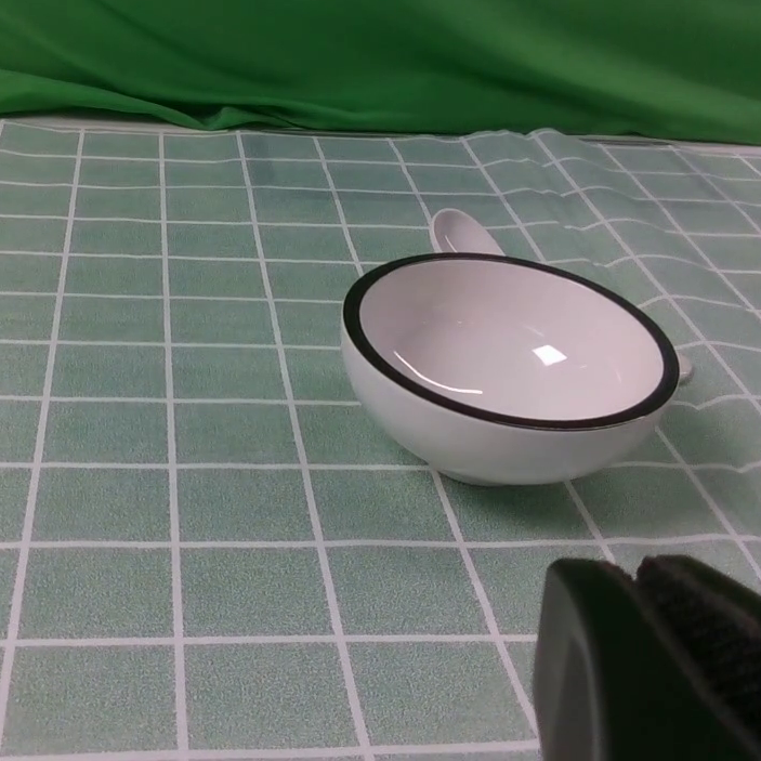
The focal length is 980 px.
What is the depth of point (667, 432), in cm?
39.3
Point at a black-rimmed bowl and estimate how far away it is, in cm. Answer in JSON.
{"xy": [504, 366], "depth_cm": 37.8}
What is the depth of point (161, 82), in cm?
62.0
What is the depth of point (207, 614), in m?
0.300
